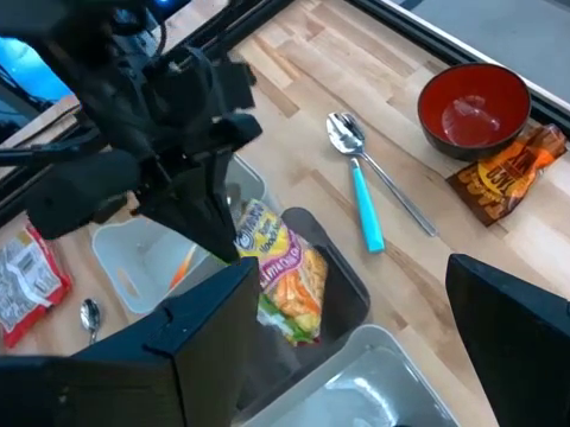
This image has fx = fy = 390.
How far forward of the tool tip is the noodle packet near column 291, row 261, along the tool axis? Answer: 19 cm
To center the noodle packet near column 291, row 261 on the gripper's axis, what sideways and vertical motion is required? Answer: 4 cm left, then 10 cm down
